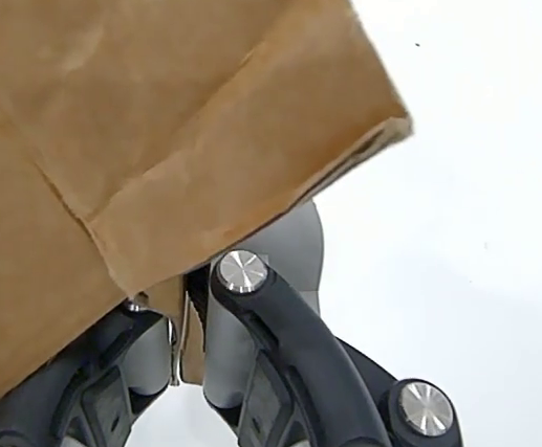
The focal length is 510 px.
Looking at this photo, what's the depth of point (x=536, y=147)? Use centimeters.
27.8
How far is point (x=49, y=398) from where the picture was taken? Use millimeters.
73
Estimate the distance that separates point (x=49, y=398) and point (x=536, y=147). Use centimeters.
27.4
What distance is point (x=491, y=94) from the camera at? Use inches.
11.7
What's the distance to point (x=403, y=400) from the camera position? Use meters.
0.079
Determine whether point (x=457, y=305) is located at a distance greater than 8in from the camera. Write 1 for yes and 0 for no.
1
